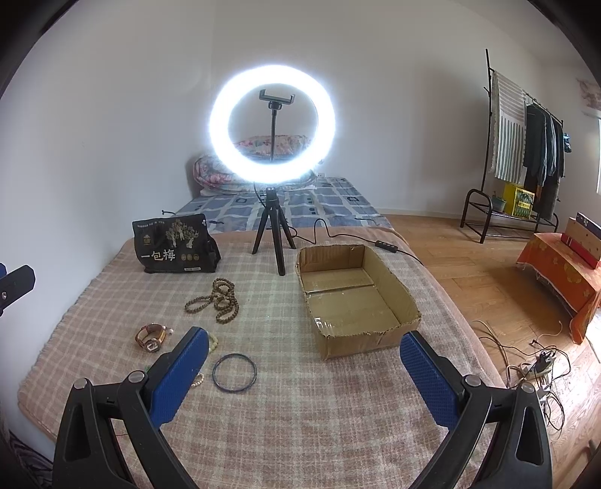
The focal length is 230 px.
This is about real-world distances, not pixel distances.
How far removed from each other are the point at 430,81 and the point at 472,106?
49.7cm

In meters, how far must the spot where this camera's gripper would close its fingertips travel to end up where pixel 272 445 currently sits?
0.213

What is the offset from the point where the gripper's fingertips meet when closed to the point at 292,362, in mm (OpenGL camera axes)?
(-16, -118, -203)

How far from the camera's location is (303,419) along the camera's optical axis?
0.250m

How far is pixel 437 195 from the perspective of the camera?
1.792 meters

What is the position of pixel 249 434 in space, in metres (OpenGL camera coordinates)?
(-0.067, -0.220, -0.228)

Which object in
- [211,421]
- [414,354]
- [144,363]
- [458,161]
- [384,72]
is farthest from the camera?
[458,161]

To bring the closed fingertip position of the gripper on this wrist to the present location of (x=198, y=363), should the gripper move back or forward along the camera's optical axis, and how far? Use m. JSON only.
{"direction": "back", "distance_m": 0.037}

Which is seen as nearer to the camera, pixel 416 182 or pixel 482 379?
pixel 482 379

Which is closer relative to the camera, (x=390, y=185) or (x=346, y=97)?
(x=346, y=97)

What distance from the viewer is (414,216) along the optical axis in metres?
1.870

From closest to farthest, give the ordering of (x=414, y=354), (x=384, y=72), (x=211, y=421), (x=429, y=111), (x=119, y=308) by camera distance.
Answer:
(x=414, y=354), (x=211, y=421), (x=119, y=308), (x=384, y=72), (x=429, y=111)

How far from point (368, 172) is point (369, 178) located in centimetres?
5.9

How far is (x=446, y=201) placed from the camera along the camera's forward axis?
1.819 metres

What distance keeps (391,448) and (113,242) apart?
92.1 cm

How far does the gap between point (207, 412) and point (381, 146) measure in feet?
6.265

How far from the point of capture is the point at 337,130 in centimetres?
154.4

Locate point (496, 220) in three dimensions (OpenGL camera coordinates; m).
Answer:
(2.023, 0.421, -1.747)

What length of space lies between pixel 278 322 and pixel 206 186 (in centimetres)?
111.5

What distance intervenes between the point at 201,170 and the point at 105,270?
2.736ft

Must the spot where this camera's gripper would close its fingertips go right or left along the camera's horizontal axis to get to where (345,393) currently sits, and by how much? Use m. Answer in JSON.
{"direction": "right", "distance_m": 0.059}

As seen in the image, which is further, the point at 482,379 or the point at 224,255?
the point at 224,255

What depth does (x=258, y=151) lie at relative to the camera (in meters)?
1.146

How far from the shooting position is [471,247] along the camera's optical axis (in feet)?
4.497

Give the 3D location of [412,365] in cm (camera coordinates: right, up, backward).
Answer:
(5.0, -4.7, -8.9)

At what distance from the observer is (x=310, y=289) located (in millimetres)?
478

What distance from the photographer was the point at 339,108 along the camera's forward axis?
1.450m
